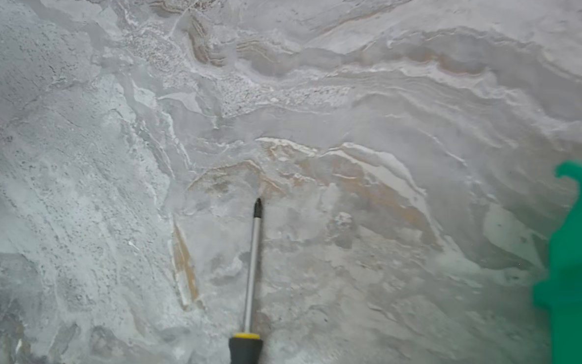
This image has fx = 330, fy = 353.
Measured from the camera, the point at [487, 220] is 0.182 metres away.
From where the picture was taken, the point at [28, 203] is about 0.234 metres away.
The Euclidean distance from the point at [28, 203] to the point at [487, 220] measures 0.300 metres.
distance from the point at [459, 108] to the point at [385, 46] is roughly 0.066 metres
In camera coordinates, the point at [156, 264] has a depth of 0.200 metres.
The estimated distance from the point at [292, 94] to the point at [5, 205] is 0.218 metres.
